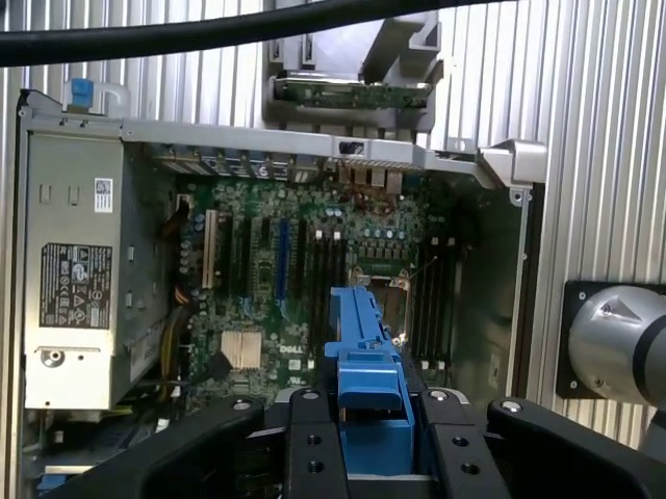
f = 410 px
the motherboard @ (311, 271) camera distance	18.9 inches
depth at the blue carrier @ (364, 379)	4.5 inches
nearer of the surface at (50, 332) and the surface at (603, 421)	the surface at (50, 332)
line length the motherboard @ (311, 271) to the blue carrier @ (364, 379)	14.4 inches
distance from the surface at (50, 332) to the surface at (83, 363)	1.3 inches
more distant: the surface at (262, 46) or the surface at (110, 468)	the surface at (262, 46)
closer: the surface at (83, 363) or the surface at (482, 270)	the surface at (83, 363)
